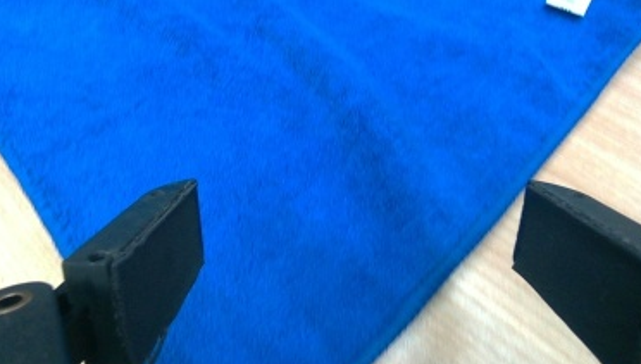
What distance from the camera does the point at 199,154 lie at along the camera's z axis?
0.516 feet

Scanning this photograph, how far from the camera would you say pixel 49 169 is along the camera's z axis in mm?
153

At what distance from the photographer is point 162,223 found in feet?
0.250

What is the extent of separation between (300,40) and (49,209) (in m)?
0.131

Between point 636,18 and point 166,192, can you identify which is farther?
point 636,18

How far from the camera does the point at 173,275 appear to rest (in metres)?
0.080

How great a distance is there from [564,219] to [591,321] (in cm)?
2.0

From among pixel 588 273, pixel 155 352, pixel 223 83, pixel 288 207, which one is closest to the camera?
pixel 588 273

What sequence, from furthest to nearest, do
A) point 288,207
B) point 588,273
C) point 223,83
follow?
point 223,83 > point 288,207 > point 588,273

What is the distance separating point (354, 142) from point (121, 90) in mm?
111

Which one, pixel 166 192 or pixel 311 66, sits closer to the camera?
pixel 166 192

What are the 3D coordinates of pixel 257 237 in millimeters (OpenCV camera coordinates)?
(-23, 20, 140)

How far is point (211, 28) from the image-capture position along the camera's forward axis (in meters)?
0.191

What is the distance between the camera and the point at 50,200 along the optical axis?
0.483 feet

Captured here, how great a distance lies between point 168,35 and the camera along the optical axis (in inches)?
7.45

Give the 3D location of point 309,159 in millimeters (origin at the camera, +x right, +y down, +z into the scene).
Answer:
(-5, -9, 156)

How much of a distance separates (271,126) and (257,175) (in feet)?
0.080

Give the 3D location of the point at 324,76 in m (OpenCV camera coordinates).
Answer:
(0.002, -0.050, 0.176)

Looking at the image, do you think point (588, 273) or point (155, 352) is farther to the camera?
point (155, 352)

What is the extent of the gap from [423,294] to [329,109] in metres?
0.086

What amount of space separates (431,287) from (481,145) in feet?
0.219

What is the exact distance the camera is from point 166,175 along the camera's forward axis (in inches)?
6.02

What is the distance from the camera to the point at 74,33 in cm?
19.1
